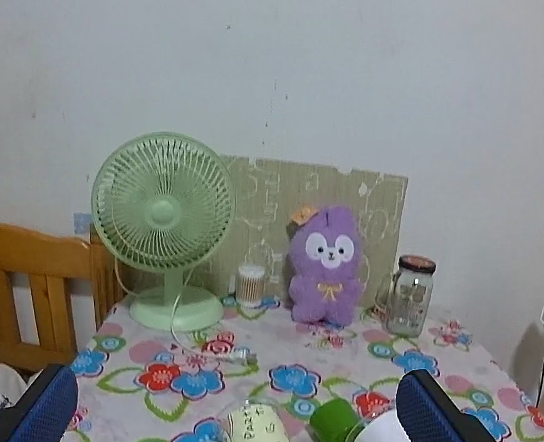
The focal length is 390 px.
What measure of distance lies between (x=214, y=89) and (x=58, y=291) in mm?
535

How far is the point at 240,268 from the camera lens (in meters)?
0.751

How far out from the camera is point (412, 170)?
2.491ft

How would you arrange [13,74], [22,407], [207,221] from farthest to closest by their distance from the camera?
[13,74] > [207,221] > [22,407]

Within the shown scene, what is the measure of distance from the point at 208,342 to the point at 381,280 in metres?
0.404

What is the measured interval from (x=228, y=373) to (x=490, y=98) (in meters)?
0.772

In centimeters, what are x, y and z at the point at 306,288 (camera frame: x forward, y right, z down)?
(69.3, 6.3, 12.1)

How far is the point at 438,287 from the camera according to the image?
0.814m

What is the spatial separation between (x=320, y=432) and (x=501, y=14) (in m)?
0.927

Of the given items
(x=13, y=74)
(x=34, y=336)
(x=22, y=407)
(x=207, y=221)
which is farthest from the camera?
(x=34, y=336)

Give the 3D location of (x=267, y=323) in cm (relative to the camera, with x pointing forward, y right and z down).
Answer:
(68.4, -0.7, 18.6)

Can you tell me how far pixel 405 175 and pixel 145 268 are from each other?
0.535 meters

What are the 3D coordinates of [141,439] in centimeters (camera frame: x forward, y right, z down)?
(36.0, -14.1, 24.0)

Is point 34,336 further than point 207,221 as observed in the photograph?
Yes

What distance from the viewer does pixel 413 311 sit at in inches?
26.16

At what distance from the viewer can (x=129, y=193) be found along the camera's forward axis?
1.730ft

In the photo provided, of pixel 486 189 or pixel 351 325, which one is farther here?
pixel 486 189

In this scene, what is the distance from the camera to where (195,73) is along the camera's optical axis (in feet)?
2.288

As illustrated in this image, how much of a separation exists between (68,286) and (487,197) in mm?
955

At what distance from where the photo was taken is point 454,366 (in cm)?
57.3

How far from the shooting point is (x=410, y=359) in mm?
593

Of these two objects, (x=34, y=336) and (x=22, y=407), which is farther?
(x=34, y=336)

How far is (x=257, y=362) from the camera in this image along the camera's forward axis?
552mm
